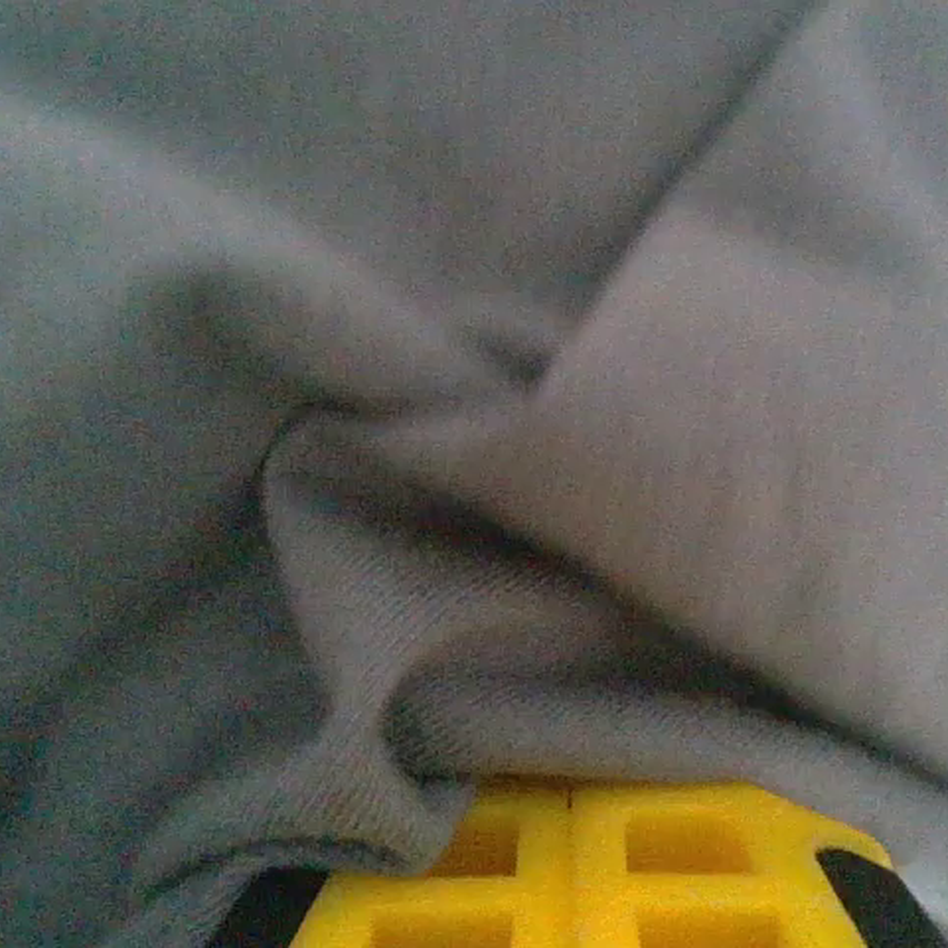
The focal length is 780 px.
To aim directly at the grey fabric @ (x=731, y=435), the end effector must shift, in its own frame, up.
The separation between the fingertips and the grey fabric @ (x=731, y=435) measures 43 millimeters.
